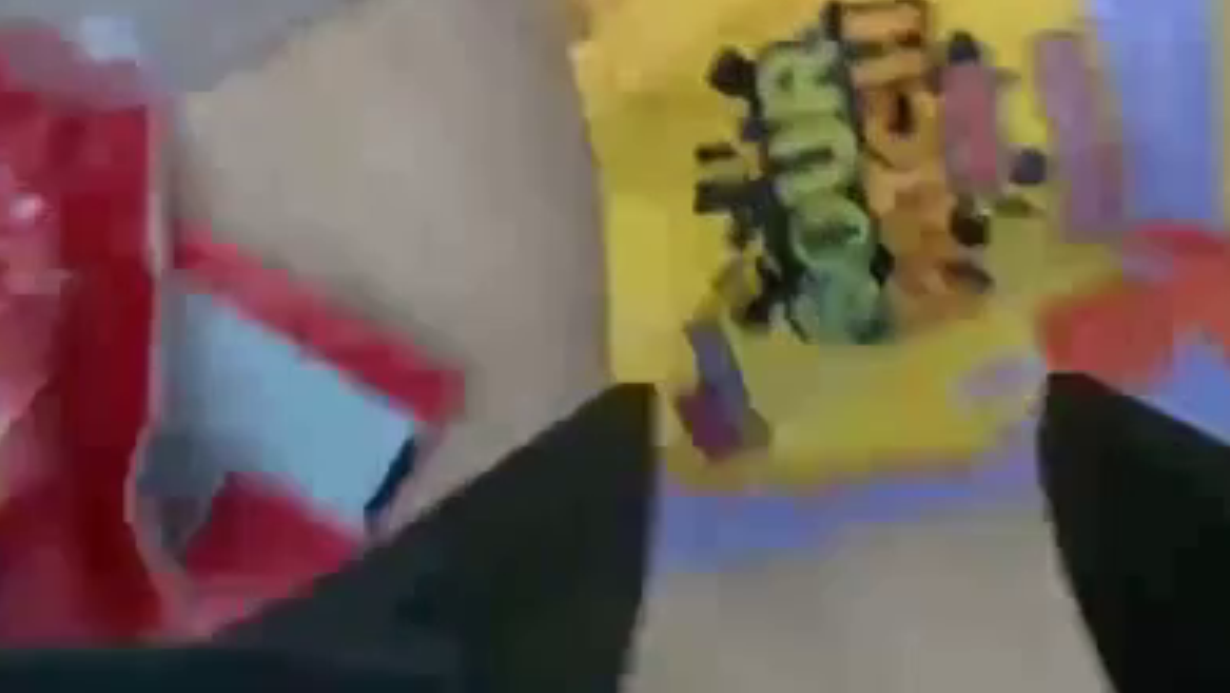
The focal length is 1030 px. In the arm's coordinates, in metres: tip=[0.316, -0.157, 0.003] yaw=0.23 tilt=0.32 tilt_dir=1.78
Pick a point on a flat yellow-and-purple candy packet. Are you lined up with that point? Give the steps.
Flat yellow-and-purple candy packet: pixel (902, 178)
Going straight down, the gripper lands at: (852, 405)
Gap right in the picture ≈ 0.006 m
Gap up in the picture ≈ 0.027 m
Picture right, in the arm's axes = (cos(yaw), sin(yaw)) = (cos(0.23), sin(0.23)) = (0.974, 0.228)
Picture up, in the arm's axes = (-sin(yaw), cos(yaw)) = (-0.228, 0.974)
Move = gap right × picture right + gap up × picture up = 0.006 × (0.974, 0.228) + 0.027 × (-0.228, 0.974) = (0.000, 0.028) m
Target = tip + move = (0.316, -0.157) + (0.000, 0.028) = (0.316, -0.129) m
Length of the move = √(0.000² + 0.028²) = 0.028 m
Lined up (within 0.02 m)? 0.028 ≥ 0.02, so no
